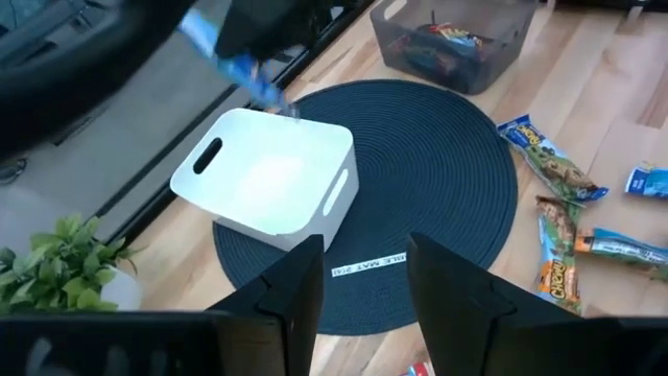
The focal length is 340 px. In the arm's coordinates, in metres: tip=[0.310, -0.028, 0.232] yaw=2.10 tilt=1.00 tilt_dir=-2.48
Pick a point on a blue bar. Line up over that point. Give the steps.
Blue bar: at (240, 71)
Going straight down, the gripper lands at: (403, 370)
Offset right in the picture ~ -0.081 m
Offset up in the picture ~ 0.153 m
Picture right, in the arm's axes = (cos(yaw), sin(yaw)) = (cos(2.10), sin(2.10)) = (-0.505, 0.863)
Picture up, in the arm's axes = (-sin(yaw), cos(yaw)) = (-0.863, -0.505)
Move = offset right * picture right + offset up * picture up = -0.081 * (-0.505, 0.863) + 0.153 * (-0.863, -0.505) = (-0.091, -0.147) m
New position = tip + move = (0.310, -0.028) + (-0.091, -0.147) = (0.219, -0.175) m
Length of the move = sqrt((-0.091)**2 + (-0.147)**2) = 0.173 m
Lined up to begin with (within 0.02 m)? 0.173 >= 0.02, so no
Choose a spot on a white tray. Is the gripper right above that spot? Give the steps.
White tray: at (271, 183)
Going straight down, the gripper lands at: (403, 370)
Offset right in the picture ~ -0.146 m
Offset up in the picture ~ 0.227 m
Picture right, in the arm's axes = (cos(yaw), sin(yaw)) = (cos(2.10), sin(2.10)) = (-0.505, 0.863)
Picture up, in the arm's axes = (-sin(yaw), cos(yaw)) = (-0.863, -0.505)
Move = offset right * picture right + offset up * picture up = -0.146 * (-0.505, 0.863) + 0.227 * (-0.863, -0.505) = (-0.122, -0.241) m
New position = tip + move = (0.310, -0.028) + (-0.122, -0.241) = (0.188, -0.269) m
Length of the move = sqrt((-0.122)**2 + (-0.241)**2) = 0.270 m
Lined up (within 0.02 m)? 0.270 >= 0.02, so no
